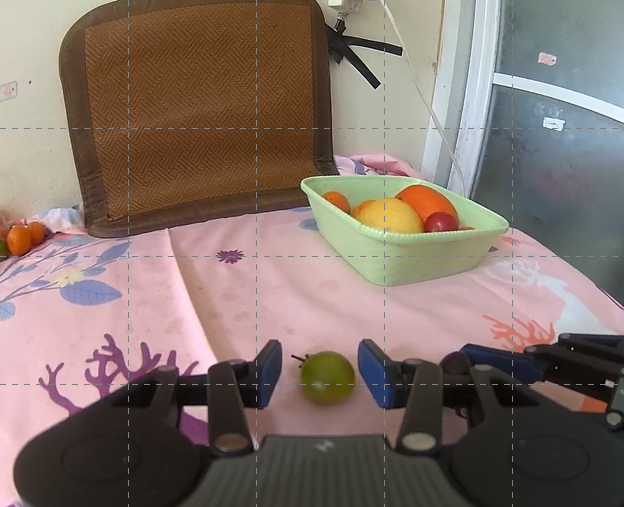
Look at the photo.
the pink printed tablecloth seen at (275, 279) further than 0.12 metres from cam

yes

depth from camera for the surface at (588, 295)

0.257 metres

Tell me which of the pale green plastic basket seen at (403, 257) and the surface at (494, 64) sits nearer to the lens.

the pale green plastic basket seen at (403, 257)

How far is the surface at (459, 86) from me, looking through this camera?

0.522 metres

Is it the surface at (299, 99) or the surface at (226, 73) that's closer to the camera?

the surface at (226, 73)

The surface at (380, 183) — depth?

0.373 metres

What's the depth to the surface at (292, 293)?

0.231 metres

